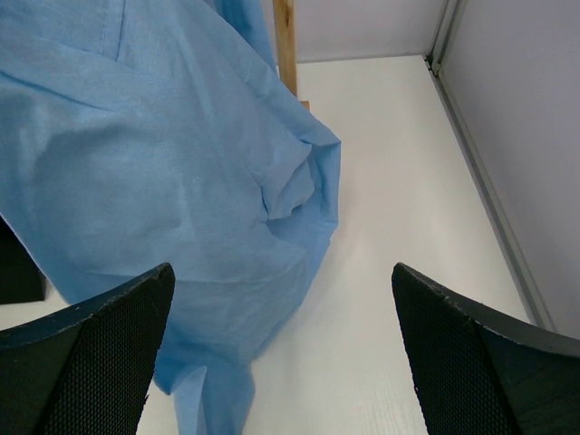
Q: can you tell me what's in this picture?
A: a crumpled light blue cloth, maybe a garment, lies on a white surface by a wooden post, with two dark gripper fingers at the bottom of the view.
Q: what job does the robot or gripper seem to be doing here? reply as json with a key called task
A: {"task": "handling a piece of blue fabric, possibly to pick it up, fold it or hang it"}
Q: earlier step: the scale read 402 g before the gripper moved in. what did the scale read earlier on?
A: 402 g
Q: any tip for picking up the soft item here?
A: pinch a fold and lift gently
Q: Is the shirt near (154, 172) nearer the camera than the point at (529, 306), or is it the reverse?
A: The shirt near (154, 172).
